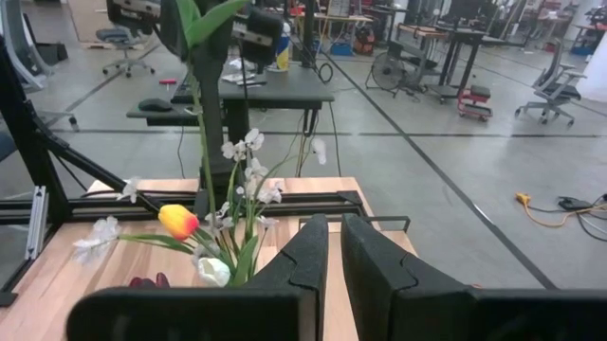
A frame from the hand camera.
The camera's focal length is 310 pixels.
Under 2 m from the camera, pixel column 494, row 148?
No
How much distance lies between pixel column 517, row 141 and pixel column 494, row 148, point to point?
0.42 m
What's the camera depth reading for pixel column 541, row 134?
3.65 m
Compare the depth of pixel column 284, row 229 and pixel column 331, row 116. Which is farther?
Pixel column 331, row 116
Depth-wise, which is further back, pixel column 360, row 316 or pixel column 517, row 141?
Pixel column 517, row 141
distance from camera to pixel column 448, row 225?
2.15 m
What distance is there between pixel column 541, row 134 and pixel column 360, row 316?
4.58 m
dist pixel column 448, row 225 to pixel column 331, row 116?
1.92 m
